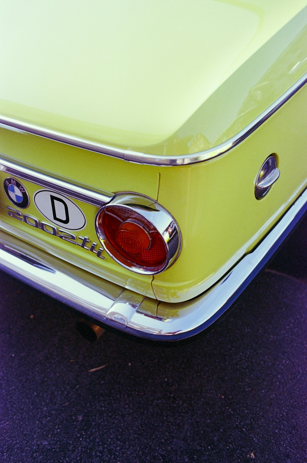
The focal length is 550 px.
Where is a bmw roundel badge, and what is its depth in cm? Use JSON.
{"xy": [16, 192], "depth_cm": 99.1}
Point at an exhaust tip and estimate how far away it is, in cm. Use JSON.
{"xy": [89, 330], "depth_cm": 104.0}
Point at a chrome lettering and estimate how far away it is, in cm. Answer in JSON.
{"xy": [56, 231], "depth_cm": 98.8}
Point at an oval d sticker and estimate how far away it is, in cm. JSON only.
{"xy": [60, 209], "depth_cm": 95.1}
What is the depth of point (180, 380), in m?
1.218
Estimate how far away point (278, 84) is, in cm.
89.5
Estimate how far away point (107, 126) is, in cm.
83.8
